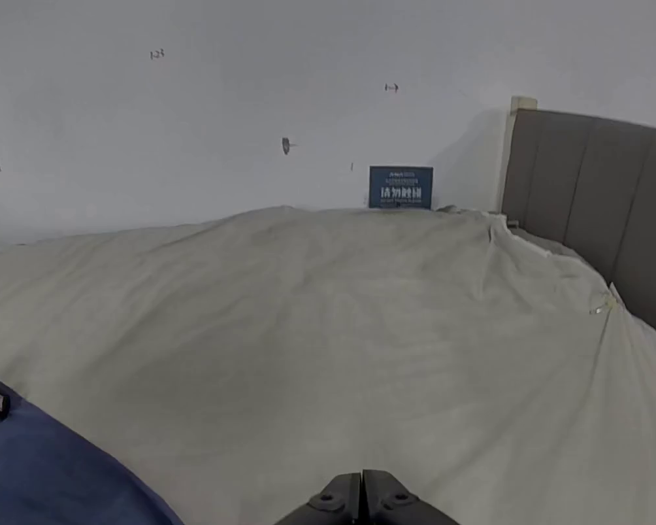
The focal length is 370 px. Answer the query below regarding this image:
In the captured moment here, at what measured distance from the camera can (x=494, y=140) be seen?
96.2 cm

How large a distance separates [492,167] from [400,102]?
0.325m

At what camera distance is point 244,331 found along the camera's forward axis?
458mm

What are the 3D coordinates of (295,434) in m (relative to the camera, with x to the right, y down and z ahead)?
(-0.032, 0.153, 0.309)

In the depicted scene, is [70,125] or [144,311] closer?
[144,311]

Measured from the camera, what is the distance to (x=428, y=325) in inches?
17.66

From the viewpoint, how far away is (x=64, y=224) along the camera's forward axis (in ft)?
3.237

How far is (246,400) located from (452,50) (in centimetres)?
96.4

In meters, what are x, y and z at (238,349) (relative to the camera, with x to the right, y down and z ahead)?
(-0.107, 0.100, 0.425)

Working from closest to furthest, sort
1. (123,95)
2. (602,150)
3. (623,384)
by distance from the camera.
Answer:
(623,384) < (602,150) < (123,95)

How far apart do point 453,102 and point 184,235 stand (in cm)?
76.7

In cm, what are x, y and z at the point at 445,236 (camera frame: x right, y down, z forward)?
(23.7, -5.7, 73.0)

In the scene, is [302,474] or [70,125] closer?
[302,474]

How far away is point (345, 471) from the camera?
27.0cm

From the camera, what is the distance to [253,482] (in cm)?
26.4

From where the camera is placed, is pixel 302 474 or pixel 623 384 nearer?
pixel 302 474

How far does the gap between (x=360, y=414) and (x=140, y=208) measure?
36.63 inches

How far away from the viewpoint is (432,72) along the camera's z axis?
889mm

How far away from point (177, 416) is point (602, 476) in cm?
40.1

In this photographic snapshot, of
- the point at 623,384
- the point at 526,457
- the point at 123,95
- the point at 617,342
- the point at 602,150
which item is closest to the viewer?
the point at 526,457

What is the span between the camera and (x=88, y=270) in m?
0.681

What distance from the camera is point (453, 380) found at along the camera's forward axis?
0.354m

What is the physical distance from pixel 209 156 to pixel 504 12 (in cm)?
89.6
